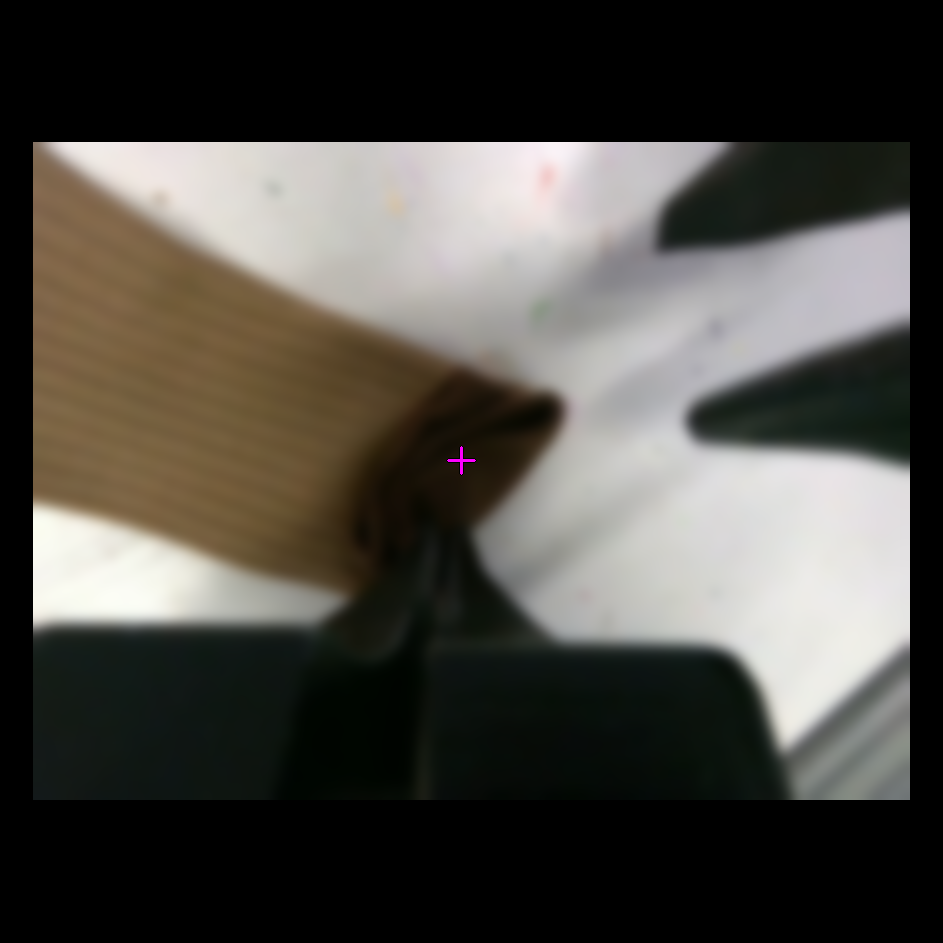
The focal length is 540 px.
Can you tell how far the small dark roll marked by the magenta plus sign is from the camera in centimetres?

14.1

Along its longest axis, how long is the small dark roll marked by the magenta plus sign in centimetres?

6.4

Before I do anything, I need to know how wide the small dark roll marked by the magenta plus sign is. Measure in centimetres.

3.4

